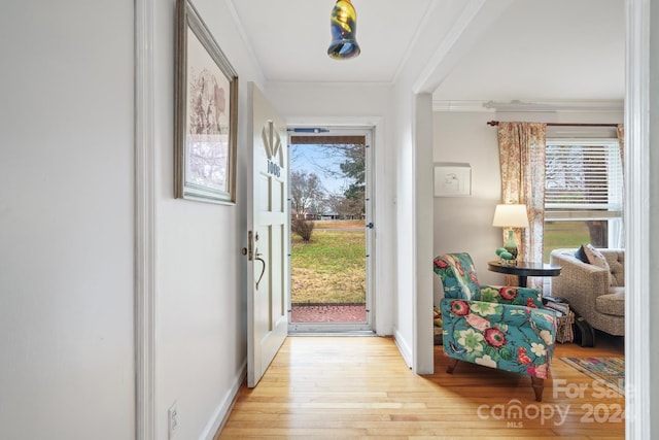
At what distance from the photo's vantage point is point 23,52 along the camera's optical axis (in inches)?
27.5

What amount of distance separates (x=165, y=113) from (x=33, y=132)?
0.62 m

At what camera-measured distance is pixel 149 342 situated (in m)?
1.13

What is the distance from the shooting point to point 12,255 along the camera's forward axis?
0.68 meters

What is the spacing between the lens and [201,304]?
5.43 feet

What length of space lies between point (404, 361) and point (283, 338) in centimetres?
107

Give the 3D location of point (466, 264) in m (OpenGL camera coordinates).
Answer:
(1.11, -0.36, -2.79)

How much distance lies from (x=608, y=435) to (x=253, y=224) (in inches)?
90.5

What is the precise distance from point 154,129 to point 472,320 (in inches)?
83.8

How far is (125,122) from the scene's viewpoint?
3.45 feet

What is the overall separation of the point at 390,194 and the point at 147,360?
8.41 feet

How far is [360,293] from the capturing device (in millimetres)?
3574

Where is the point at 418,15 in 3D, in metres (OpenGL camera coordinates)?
(0.58, 1.32, -2.24)

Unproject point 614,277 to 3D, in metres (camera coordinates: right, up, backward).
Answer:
(2.82, -0.57, -3.43)

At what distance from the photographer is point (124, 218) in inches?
41.2

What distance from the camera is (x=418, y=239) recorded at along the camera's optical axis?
2496 mm

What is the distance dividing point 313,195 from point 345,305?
118 centimetres

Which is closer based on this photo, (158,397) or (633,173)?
(633,173)

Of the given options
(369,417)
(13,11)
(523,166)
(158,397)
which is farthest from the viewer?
(523,166)

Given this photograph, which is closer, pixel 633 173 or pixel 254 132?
pixel 633 173

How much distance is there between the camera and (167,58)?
1313 millimetres

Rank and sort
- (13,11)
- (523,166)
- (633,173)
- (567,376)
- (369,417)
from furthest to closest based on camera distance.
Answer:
(523,166)
(567,376)
(369,417)
(633,173)
(13,11)

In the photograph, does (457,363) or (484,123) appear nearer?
(457,363)
